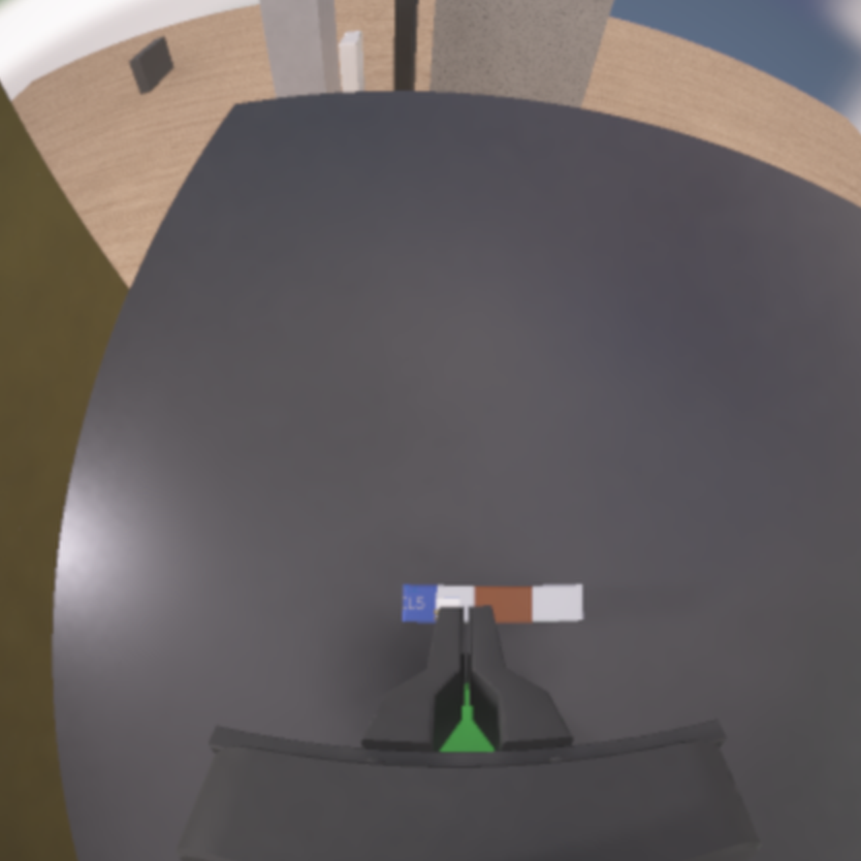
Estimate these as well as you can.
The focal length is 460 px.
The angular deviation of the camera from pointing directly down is 22 degrees.
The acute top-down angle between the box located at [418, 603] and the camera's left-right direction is 2 degrees.
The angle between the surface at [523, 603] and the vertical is 90 degrees.
